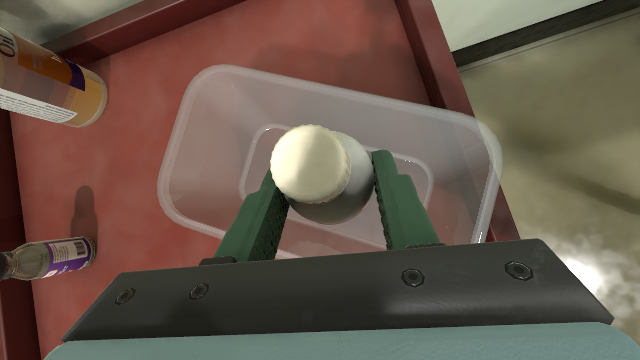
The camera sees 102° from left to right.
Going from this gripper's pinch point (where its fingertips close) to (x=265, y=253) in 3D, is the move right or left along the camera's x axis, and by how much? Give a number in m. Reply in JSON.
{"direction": "left", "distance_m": 0.028}

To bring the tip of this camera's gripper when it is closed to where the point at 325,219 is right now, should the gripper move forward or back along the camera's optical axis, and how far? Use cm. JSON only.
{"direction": "back", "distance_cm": 2.8}

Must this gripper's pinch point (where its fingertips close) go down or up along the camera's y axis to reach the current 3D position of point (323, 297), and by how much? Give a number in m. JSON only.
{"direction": "down", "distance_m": 0.030}

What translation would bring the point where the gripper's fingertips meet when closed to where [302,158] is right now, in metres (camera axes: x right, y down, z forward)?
(-0.012, -0.003, -0.065)

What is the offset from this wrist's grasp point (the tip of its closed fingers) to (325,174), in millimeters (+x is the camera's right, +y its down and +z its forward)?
(-4, 3, -67)

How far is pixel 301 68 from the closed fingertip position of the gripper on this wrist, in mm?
143

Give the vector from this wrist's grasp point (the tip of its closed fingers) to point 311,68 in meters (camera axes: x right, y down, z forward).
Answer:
(-0.014, -0.101, 0.096)

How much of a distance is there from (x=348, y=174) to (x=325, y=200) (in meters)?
0.013

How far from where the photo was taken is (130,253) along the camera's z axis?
0.261 meters

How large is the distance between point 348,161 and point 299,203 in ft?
0.129

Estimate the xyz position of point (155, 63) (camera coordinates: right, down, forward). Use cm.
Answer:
(-17.3, -12.3, 27.6)

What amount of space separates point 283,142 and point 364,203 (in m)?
0.056

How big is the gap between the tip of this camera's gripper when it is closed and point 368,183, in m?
0.034

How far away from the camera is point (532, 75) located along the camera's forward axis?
60.4 cm

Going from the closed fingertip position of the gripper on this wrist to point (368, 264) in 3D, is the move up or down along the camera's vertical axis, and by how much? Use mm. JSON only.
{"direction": "down", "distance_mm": 24}

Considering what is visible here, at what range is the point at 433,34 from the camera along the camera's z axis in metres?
0.209

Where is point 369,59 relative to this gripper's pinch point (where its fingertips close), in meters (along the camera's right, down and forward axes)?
(0.039, -0.106, 0.088)

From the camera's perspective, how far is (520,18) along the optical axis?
497mm

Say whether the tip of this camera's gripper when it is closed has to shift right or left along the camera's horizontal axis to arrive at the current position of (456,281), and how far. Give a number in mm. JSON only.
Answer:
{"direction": "right", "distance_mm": 22}

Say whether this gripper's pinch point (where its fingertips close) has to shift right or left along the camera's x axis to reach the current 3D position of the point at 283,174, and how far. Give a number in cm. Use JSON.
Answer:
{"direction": "left", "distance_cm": 1.8}
